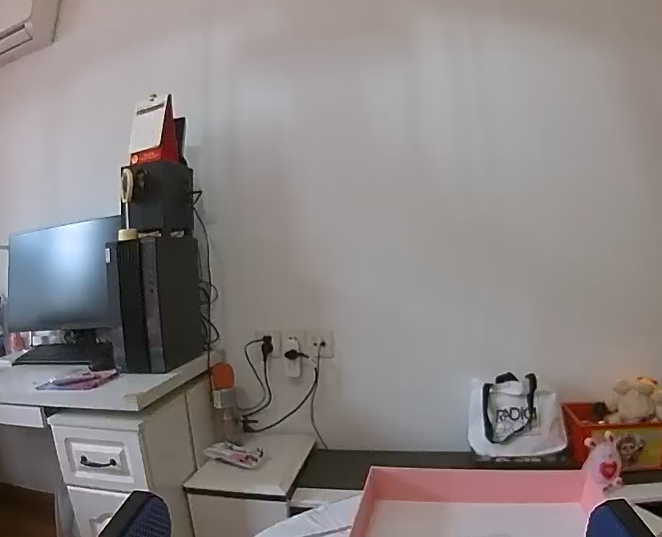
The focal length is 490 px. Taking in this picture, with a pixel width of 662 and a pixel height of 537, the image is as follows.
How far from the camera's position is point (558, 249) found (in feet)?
4.92

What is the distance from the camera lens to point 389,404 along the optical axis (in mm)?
1585

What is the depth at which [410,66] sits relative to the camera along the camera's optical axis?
158.4 centimetres

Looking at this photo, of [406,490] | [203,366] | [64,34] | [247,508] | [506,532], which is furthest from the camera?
[64,34]

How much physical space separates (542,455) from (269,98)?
4.779 feet

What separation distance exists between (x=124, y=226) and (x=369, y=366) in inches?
35.77

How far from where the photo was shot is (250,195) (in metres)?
1.67

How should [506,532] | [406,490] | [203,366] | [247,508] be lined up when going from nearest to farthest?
[506,532] < [406,490] < [247,508] < [203,366]

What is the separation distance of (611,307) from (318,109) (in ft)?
3.88

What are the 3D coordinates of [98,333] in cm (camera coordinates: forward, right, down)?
(165.4, -84.3, 20.2)

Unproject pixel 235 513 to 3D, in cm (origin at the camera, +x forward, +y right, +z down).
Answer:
(122.3, -27.4, 65.3)

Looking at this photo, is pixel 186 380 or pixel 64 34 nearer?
pixel 186 380

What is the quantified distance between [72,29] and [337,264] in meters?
1.64

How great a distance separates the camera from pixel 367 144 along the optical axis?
1604mm

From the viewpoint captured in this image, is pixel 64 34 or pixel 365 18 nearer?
pixel 365 18

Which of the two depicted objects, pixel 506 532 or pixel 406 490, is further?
pixel 406 490

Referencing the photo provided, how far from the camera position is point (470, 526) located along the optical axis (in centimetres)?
36.7

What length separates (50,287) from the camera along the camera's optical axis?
64.61 inches

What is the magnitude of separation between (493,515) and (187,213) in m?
1.36

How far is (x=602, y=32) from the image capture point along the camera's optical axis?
147.2 centimetres

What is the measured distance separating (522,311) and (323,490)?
2.764 ft

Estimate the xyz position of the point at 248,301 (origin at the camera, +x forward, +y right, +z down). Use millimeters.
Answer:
(1669, -277, 106)

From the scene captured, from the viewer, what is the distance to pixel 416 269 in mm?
1575
